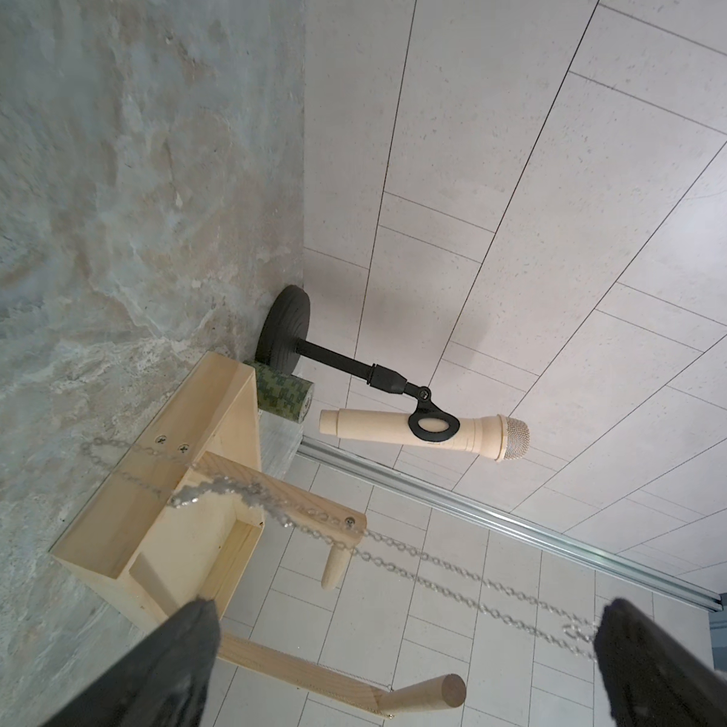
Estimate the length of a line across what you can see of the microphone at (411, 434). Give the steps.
Real span ≈ 22.2 cm
Opposite edges: (320, 431), (529, 439)
Span in pixels = √((529 - 320)² + (439 - 431)²) = 209 px
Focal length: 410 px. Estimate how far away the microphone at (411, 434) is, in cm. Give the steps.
Depth = focal length × real span / span in pixels = 410 × 22.2 / 209 = 43.6 cm
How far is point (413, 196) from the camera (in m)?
0.41
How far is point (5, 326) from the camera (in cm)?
14.6
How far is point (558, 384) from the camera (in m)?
0.54
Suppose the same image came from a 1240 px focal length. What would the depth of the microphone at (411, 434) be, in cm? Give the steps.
Depth = focal length × real span / span in pixels = 1240 × 22.2 / 209 = 131.7 cm
